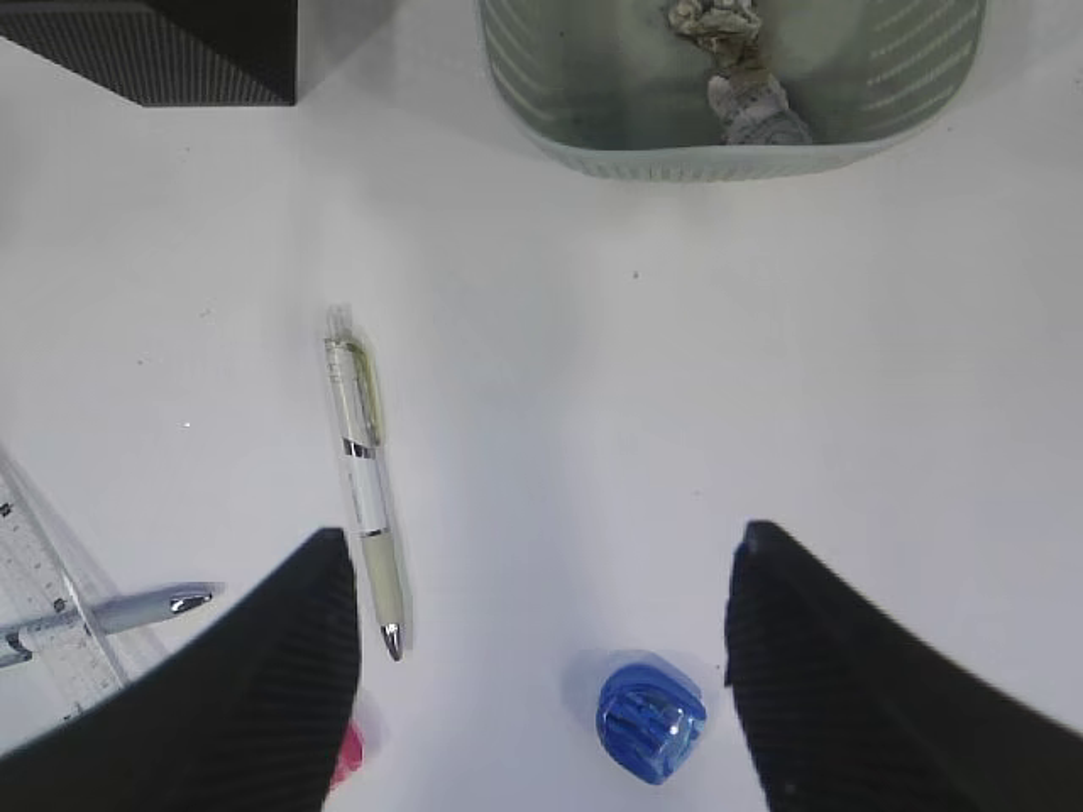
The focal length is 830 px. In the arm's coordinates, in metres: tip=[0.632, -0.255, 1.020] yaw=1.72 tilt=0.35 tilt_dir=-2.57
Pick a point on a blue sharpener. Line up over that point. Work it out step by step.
Blue sharpener: pixel (650, 714)
Where the gripper would land: (607, 377)
Offset right in the image ≈ 0.020 m
Offset up in the image ≈ -0.130 m
Image right, in the arm's axes = (cos(yaw), sin(yaw)) = (cos(1.72), sin(1.72)) = (-0.149, 0.989)
Image up, in the arm's axes = (-sin(yaw), cos(yaw)) = (-0.989, -0.149)
Move = offset right × image right + offset up × image up = 0.020 × (-0.149, 0.989) + (-0.130) × (-0.989, -0.149) = (0.126, 0.039) m
New position = tip + move = (0.632, -0.255) + (0.126, 0.039) = (0.758, -0.216) m
Distance to move = √(0.126² + 0.039²) = 0.132 m
Lined up before the move (within 0.02 m)? 0.132 ≥ 0.02, so no
